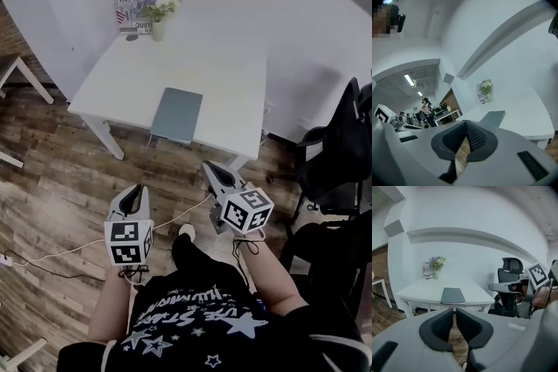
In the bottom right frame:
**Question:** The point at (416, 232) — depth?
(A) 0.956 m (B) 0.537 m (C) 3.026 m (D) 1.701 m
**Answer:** B

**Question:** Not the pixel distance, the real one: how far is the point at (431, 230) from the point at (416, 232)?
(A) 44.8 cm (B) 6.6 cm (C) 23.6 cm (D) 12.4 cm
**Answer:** C

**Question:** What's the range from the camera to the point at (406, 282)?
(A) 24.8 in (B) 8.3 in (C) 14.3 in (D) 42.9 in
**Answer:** A

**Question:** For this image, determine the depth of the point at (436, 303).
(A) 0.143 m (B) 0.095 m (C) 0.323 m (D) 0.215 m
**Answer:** C

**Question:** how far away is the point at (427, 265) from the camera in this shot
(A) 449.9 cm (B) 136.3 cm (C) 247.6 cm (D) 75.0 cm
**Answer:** D

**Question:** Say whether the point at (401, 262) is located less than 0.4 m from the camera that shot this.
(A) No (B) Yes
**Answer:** A

